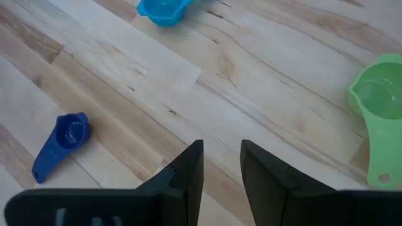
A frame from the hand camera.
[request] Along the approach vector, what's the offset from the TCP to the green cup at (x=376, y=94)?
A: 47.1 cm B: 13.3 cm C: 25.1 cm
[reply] B
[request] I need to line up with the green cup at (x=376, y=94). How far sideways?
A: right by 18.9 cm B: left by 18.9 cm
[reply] A
